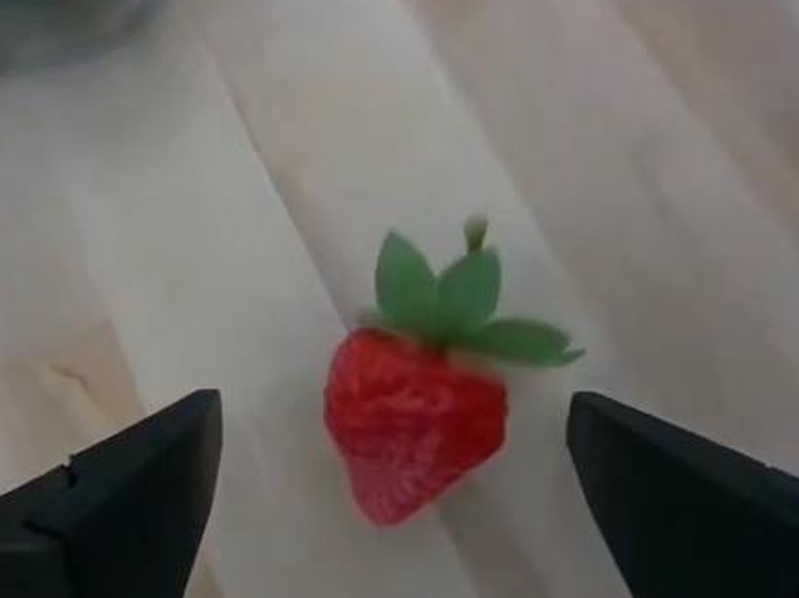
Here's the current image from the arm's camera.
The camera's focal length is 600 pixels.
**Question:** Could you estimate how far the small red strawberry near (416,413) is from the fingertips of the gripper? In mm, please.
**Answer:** About 14 millimeters.

